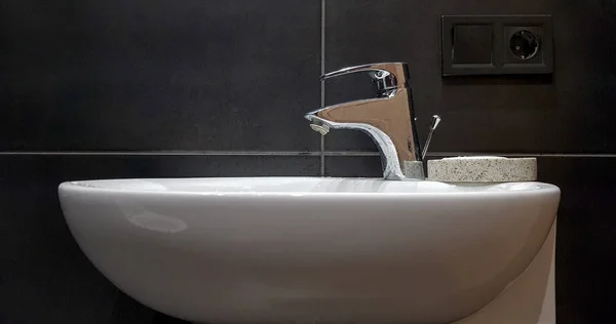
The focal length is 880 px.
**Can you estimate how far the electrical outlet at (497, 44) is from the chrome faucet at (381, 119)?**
20.9 centimeters

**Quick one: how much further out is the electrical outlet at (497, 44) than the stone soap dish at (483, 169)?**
20.2 centimeters

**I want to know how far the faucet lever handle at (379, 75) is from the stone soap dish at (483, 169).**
20.0 centimeters

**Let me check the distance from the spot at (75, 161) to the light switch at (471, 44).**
55.1 centimeters

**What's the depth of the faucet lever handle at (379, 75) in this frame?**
108.3 centimeters

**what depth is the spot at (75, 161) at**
117.5 centimeters

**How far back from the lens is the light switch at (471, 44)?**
116.2 centimeters

